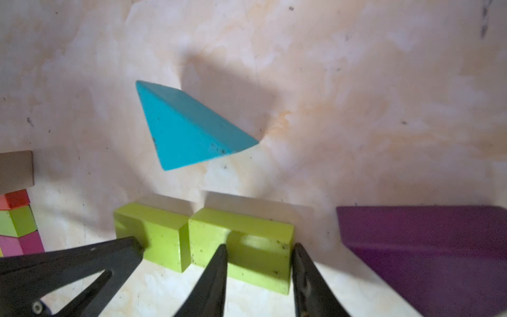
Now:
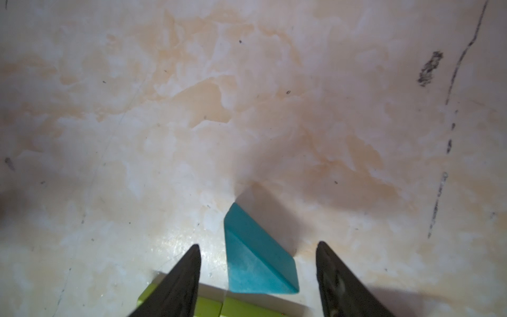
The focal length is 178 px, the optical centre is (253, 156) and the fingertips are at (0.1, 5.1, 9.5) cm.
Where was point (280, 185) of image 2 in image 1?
[223, 47]
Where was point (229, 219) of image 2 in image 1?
[148, 83]
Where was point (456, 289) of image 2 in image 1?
out of view
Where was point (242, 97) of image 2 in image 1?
out of view
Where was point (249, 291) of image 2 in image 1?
[183, 164]
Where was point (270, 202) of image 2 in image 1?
[216, 75]
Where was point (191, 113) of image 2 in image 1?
[121, 3]
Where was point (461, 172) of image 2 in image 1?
out of view
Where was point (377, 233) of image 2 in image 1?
[375, 64]
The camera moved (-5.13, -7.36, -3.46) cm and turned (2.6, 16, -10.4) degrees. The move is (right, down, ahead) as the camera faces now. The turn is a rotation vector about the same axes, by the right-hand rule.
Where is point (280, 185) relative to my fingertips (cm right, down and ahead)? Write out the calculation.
In image 1: (223, 47)
Lens distortion: small
Without the rotation = (223, 47) rotated by (-2.6, -16, 10.4) degrees = (191, 42)
Shift in y = 42 - 185 = -143 px
Pixels from centre = 42 - 156 = -114 px
Depth = (focal length · move down - pixels from centre · move ahead) / shift = (178 · (-7.36) - (-114) · (-3.46)) / (-143) = (-1310.08 - 394.44) / (-143) = -1704.52 / (-143) = 11.9 cm
Right of the camera = (x - centre x) · depth / focal length = (280 - 253) · 11.9 / 178 = 1.8 cm
Down from the camera = (y - centre y) · depth / focal length = (185 - 156) · 11.9 / 178 = 1.9 cm
From the fingertips = (right, down, depth) - fingertips = (1.8, 1.9, 11.9) - (0.1, 5.1, 9.5) = (1.7, -3.2, 2.4) cm
Between the fingers? no
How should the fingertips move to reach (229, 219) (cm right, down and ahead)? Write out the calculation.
In image 1: (148, 83)
Lens distortion: small
Without the rotation = (148, 83) rotated by (-2.6, -16, 10.4) degrees = (89, 50)
Shift in y = 50 - 219 = -169 px
Pixels from centre = 50 - 156 = -106 px
Depth = (focal length · move down - pixels from centre · move ahead) / shift = (178 · (-7.36) - (-106) · (-3.46)) / (-169) = (-1310.08 - 366.76) / (-169) = -1676.84 / (-169) = 9.9 cm
Right of the camera ≈ -1.3 cm
Down from the camera ≈ 3.3 cm
From the fingertips = (right, down, depth) - fingertips = (-1.3, 3.3, 9.9) - (0.1, 5.1, 9.5) = (-1.4, -1.8, 0.4) cm
Between the fingers? maybe
